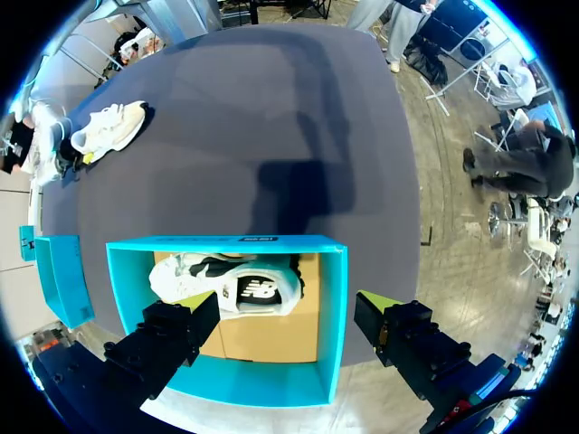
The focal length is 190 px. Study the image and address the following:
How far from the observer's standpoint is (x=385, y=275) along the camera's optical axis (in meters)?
0.357

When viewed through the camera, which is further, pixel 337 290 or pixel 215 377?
pixel 215 377

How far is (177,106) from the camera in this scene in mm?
347

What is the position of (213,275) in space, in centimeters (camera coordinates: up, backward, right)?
(-8.0, -26.0, -11.1)

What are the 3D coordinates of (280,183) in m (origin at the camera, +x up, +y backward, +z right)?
(0.071, -0.352, -0.015)

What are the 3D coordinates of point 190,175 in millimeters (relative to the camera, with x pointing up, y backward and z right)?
(93, -349, -200)

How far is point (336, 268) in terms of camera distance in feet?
0.778

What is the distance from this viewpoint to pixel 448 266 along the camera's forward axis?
117.0 centimetres

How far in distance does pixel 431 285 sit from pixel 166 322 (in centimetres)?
170.9

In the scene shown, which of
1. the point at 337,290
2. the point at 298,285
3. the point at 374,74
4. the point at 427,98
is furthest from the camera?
the point at 427,98

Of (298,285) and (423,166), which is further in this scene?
(423,166)

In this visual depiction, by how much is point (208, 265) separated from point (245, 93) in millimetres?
362

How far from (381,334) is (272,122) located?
385 millimetres

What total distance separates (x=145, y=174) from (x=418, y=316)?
19.95 inches

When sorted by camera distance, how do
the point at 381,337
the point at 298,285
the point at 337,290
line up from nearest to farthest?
the point at 381,337 < the point at 337,290 < the point at 298,285

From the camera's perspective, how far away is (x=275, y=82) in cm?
35.1

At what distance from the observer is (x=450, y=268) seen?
46.09 inches

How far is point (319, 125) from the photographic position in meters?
0.352

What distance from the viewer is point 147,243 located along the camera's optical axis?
0.710 ft

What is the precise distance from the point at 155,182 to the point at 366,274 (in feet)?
1.632

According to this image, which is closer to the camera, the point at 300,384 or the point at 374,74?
the point at 300,384

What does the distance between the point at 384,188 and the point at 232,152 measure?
1.042 ft

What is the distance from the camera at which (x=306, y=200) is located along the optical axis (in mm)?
353
